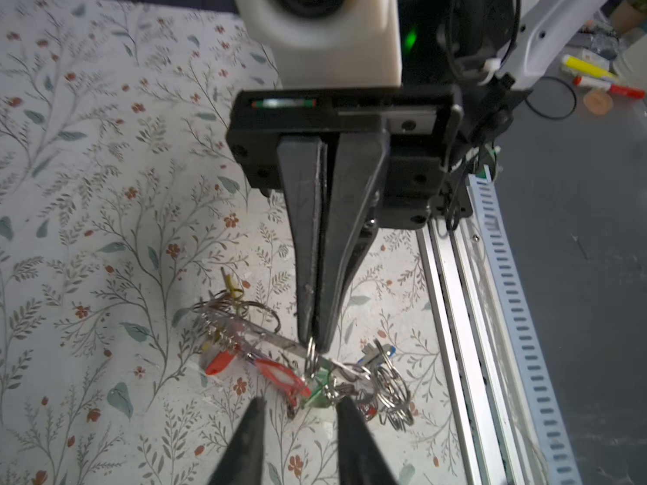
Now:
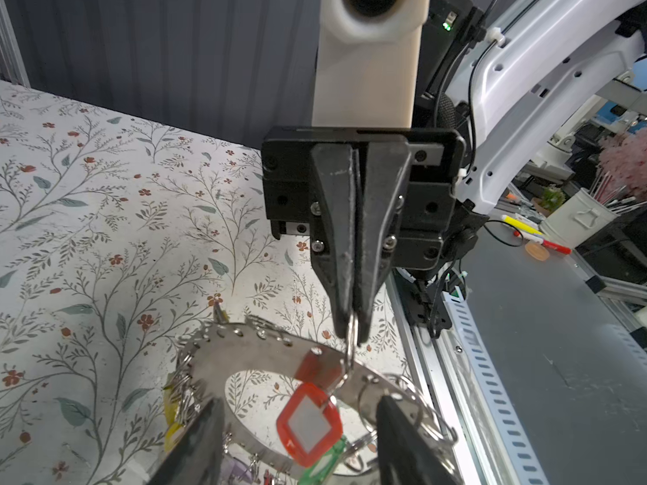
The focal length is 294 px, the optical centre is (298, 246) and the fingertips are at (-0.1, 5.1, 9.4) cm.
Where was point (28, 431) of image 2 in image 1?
[108, 348]
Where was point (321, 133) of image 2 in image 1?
[290, 111]
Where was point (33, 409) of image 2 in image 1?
[106, 333]
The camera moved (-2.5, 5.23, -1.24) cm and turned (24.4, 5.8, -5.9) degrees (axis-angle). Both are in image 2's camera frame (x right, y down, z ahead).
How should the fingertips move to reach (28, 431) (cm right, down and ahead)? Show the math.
In image 1: (108, 348)
Lens distortion: small
Corrected for the turn = (108, 348) rotated by (-24.4, -5.8, 5.9) degrees = (-27, 511)
Shift in y = 511 − 431 = 80 px
Pixels from centre = 511 − 246 = 265 px
Depth = (focal length × move down − pixels from centre × move ahead) ÷ shift = (294 × 5.23 − 265 × (-1.24)) ÷ 80 = (1537.62 − (-328.6)) ÷ 80 = 1866.22 ÷ 80 = 23.3 cm
Right of the camera ≈ -21.5 cm
Down from the camera ≈ 13.7 cm
From the fingertips = (right, down, depth) − fingertips = (-21.5, 13.7, 23.3) − (-0.1, 5.1, 9.4) = (-21.4, 8.6, 13.9) cm
Between the fingers? no
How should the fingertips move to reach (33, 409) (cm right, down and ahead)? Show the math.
In image 1: (106, 333)
Lens distortion: small
Corrected for the turn = (106, 333) rotated by (-24.4, -5.8, 5.9) degrees = (-19, 485)
Shift in y = 485 − 409 = 76 px
Pixels from centre = 485 − 246 = 239 px
Depth = (focal length × move down − pixels from centre × move ahead) ÷ shift = (294 × 5.23 − 239 × (-1.24)) ÷ 76 = (1537.62 − (-296.36)) ÷ 76 = 1833.98 ÷ 76 = 24.1 cm
Right of the camera ≈ -21.8 cm
Down from the camera ≈ 12.5 cm
From the fingertips = (right, down, depth) − fingertips = (-21.8, 12.5, 24.1) − (-0.1, 5.1, 9.4) = (-21.7, 7.4, 14.7) cm
Between the fingers? no
